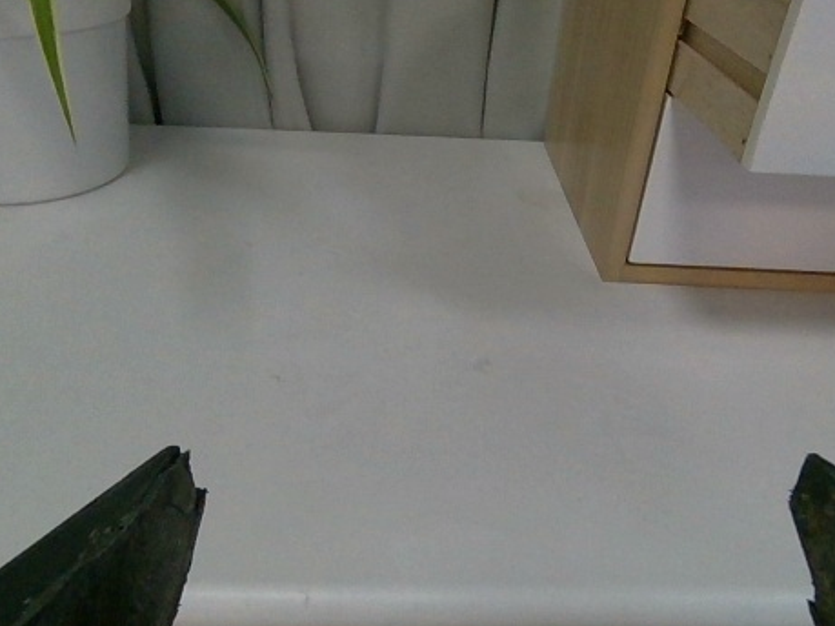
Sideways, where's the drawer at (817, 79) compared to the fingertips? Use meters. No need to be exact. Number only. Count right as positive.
+0.14
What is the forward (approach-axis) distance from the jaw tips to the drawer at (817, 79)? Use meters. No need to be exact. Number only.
0.20
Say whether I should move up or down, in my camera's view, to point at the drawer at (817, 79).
up
